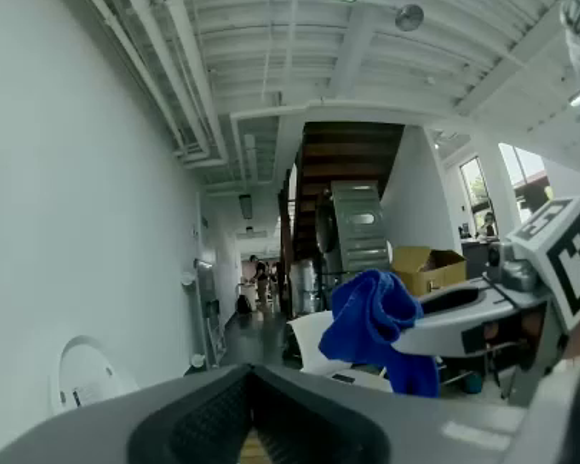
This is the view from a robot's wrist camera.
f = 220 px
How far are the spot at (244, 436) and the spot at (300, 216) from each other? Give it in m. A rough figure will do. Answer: 3.17 m
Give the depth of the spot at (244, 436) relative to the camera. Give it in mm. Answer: 77 mm
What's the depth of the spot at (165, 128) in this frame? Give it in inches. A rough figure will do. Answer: 71 in
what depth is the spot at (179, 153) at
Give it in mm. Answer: 2024 mm
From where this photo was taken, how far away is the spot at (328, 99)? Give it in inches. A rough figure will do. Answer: 76 in
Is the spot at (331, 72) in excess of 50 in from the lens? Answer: Yes
